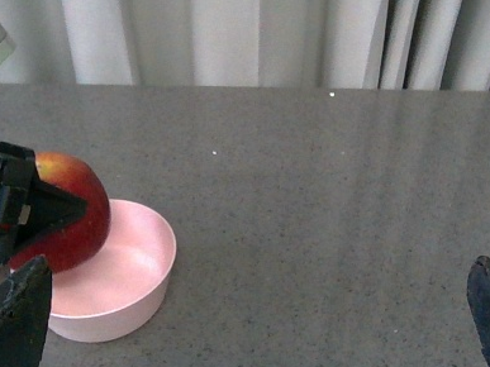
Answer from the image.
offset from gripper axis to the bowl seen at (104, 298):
Left 3.8 inches, then down 8.8 inches
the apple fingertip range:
10.8 inches
